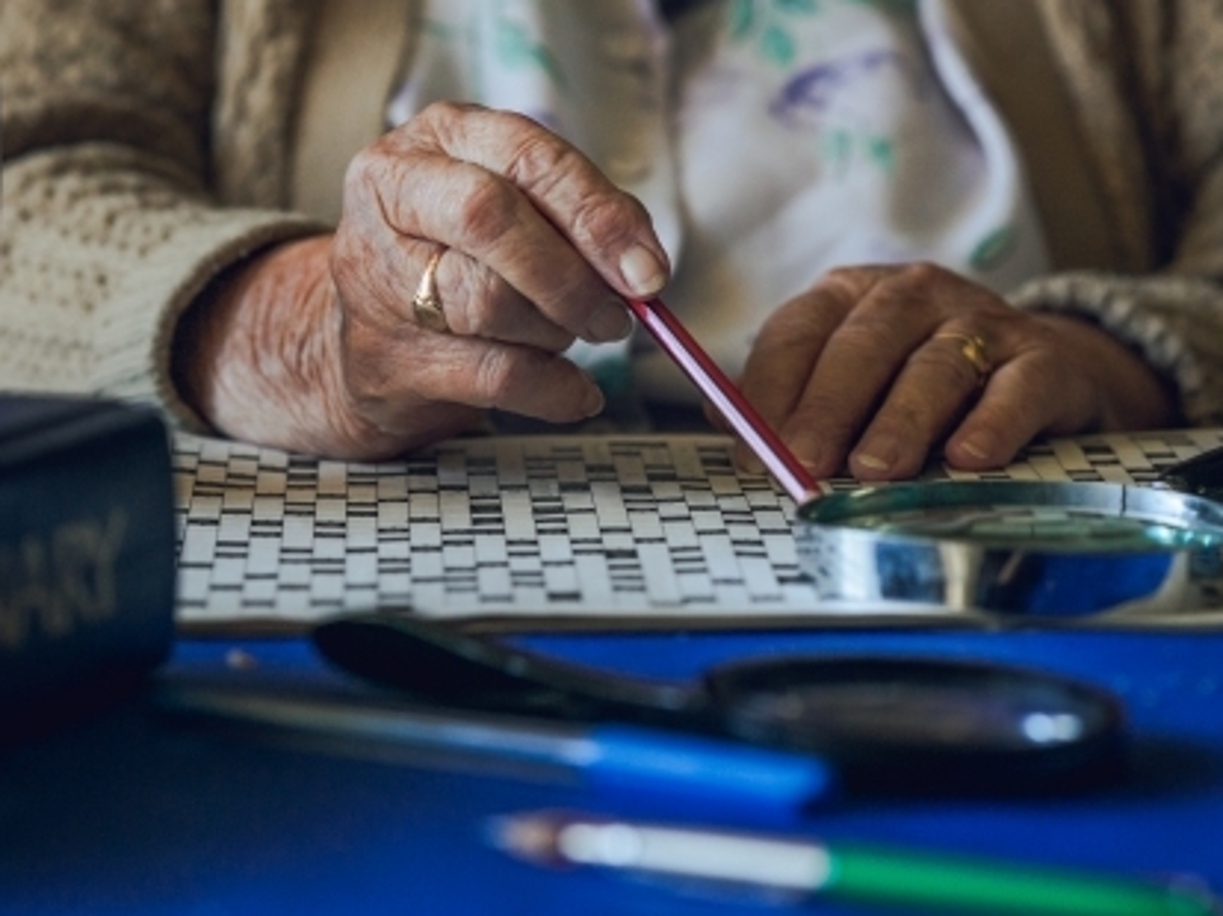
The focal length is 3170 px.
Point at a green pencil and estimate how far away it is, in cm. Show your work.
Pixel: (843, 873)
Endpoints: (494, 831), (1221, 908)
Size in the image = sqrt((1221 - 494)^2 + (908 - 831)^2) = 731 px
True size: about 13.7 cm
Distance = focal length * true size / size in the image = 3170 * 13.7 / 731 = 59.4 cm
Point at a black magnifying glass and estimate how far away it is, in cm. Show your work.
Pixel: (781, 707)
Endpoints: (314, 642), (1124, 743)
Size in the image = sqrt((1124 - 314)^2 + (743 - 642)^2) = 816 px
True size: about 17.1 cm
Distance = focal length * true size / size in the image = 3170 * 17.1 / 816 = 66.4 cm
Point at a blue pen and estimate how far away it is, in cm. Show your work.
Pixel: (521, 749)
Endpoints: (155, 695), (828, 784)
Size in the image = sqrt((828 - 155)^2 + (784 - 695)^2) = 679 px
True size: about 13.9 cm
Distance = focal length * true size / size in the image = 3170 * 13.9 / 679 = 64.9 cm
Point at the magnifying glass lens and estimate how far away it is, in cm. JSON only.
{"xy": [1044, 530], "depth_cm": 80.3}
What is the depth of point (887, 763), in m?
0.64
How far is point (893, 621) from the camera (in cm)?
77.2
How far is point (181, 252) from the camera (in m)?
1.10
